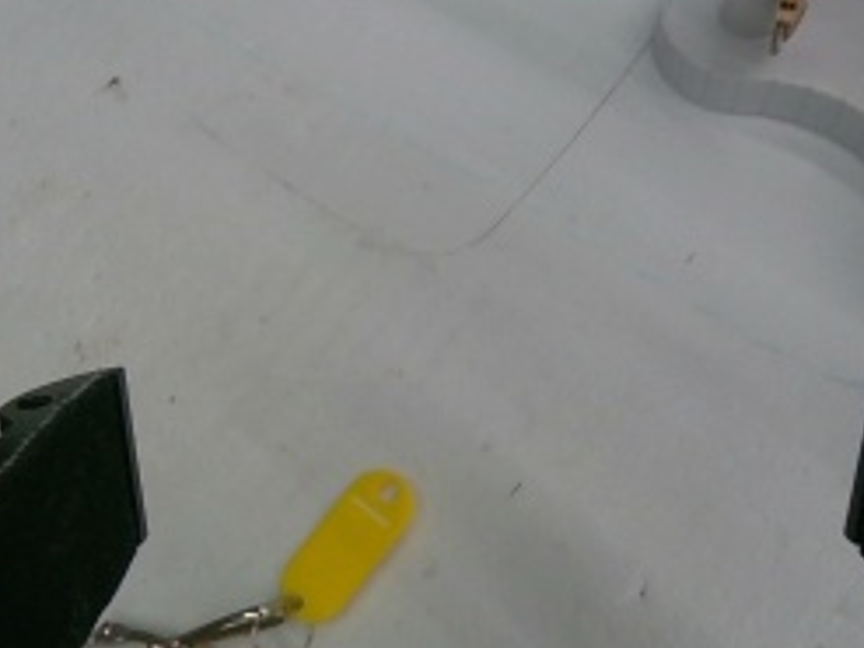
Question: Distance of the yellow tag @ column 355, row 537 from the lens, in inches? Leave out the unit.
Answer: 8.4

Question: Please estimate the real-world length of the yellow tag @ column 355, row 537, taking its longest visible dimension. [inches] Leave out the unit.
Answer: 1.9

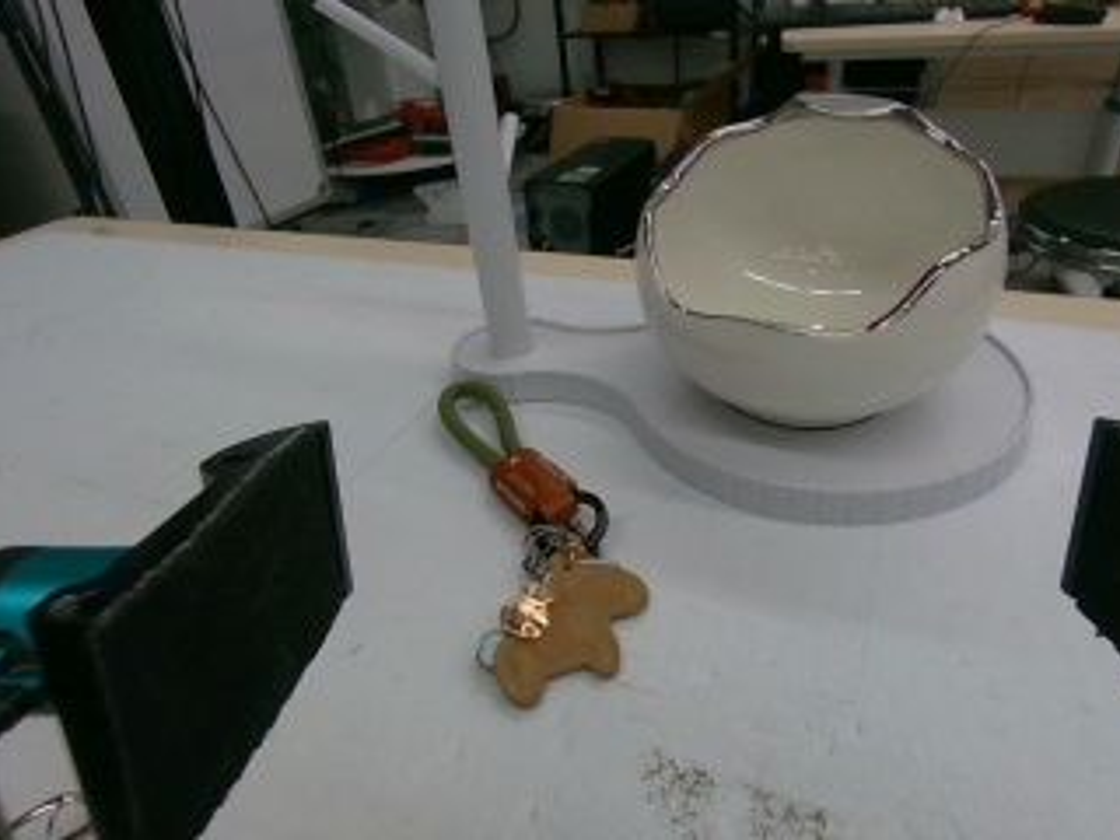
Question: Distance of the keychain @ column 554, row 638 from the lens, in inches? Leave out the unit.
Answer: 9.0

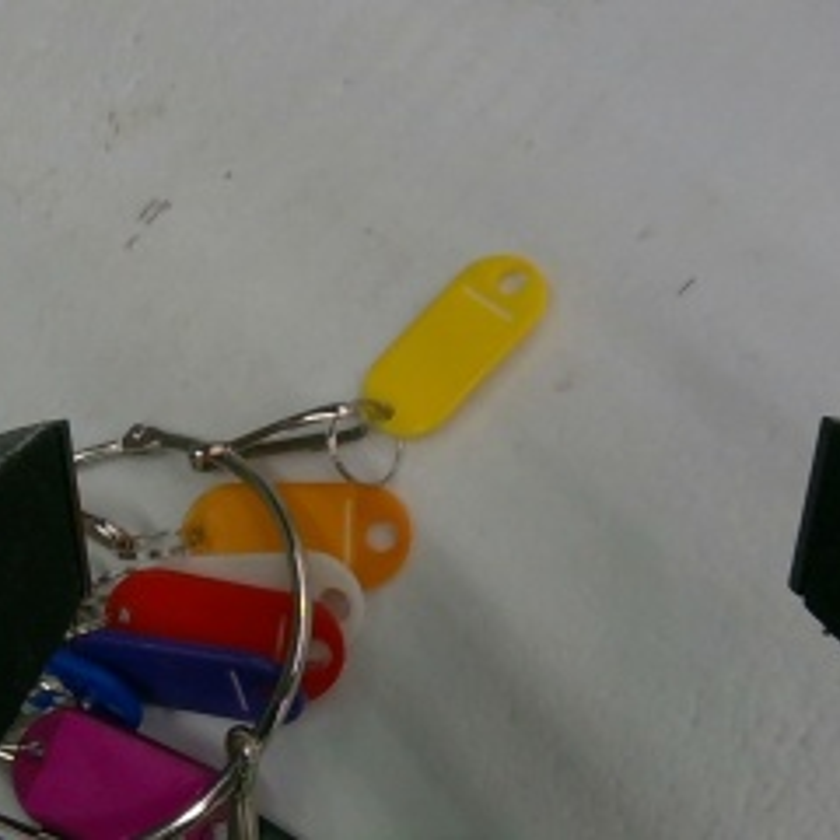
Question: Distance of the magenta tag @ column 106, row 785 from the lens, in inches? Leave out the unit.
Answer: 5.7

